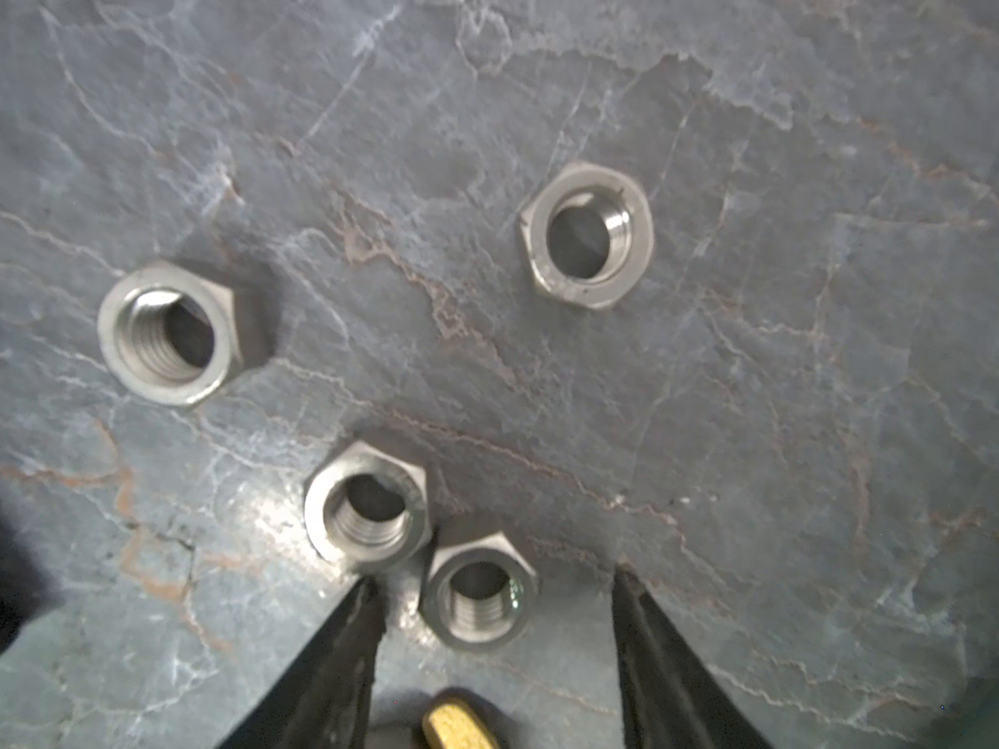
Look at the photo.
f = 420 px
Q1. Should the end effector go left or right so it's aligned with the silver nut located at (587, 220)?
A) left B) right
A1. B

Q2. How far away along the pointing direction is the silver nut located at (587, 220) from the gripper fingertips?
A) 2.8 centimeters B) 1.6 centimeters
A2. A

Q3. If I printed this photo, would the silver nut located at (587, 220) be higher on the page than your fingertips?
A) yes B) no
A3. A

